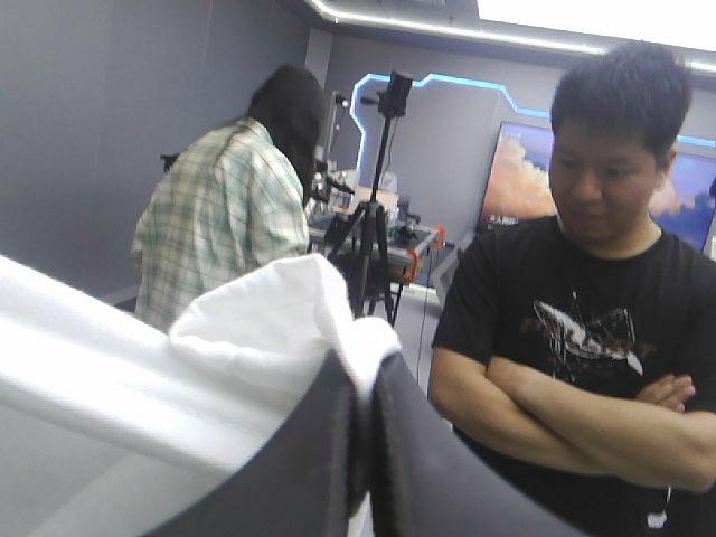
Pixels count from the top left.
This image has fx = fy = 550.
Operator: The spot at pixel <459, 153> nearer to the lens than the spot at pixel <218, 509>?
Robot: no
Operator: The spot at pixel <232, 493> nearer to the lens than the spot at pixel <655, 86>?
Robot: yes
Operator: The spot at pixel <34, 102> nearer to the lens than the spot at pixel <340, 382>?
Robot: no
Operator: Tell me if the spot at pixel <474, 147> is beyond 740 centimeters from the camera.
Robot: no
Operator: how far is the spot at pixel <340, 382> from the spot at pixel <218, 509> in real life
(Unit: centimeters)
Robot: 3.9 centimeters
